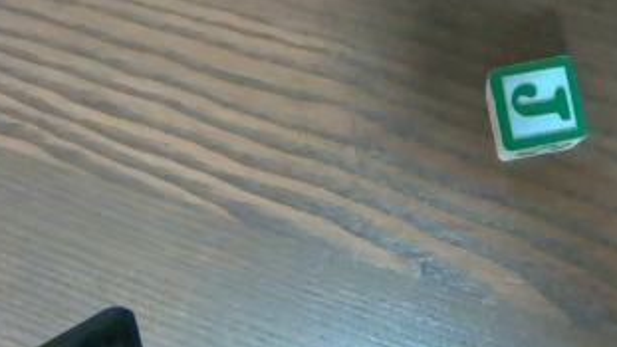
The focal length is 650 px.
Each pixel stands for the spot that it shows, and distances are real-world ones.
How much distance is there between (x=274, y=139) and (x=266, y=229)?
36 mm

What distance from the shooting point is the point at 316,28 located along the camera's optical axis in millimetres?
268

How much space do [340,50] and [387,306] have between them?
104 millimetres

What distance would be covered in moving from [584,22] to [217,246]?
0.566 ft

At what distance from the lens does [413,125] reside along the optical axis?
0.255 meters

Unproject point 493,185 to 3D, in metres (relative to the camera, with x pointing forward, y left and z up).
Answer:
(0.245, -0.072, -0.005)

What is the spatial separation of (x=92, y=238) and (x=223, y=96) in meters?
0.078

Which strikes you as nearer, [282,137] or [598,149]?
[598,149]

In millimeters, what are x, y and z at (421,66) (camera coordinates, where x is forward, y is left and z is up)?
(256, -46, 43)

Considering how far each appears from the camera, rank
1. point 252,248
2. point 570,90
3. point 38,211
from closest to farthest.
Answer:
point 570,90 < point 252,248 < point 38,211

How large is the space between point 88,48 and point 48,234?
0.079 metres

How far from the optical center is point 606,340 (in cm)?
23.1

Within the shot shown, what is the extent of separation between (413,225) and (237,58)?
0.101m

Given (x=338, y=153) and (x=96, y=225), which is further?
(x=96, y=225)

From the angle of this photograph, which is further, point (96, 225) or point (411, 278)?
point (96, 225)

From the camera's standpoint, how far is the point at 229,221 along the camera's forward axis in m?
0.269

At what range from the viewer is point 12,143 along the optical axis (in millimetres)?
294

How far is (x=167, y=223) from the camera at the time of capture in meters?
0.275

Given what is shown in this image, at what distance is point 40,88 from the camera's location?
29.4cm

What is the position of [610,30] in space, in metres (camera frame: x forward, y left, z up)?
(0.239, -0.121, 0.057)

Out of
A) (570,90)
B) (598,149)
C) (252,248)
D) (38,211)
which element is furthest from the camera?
(38,211)

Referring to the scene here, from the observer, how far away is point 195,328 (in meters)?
0.269

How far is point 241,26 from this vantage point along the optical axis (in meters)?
0.276
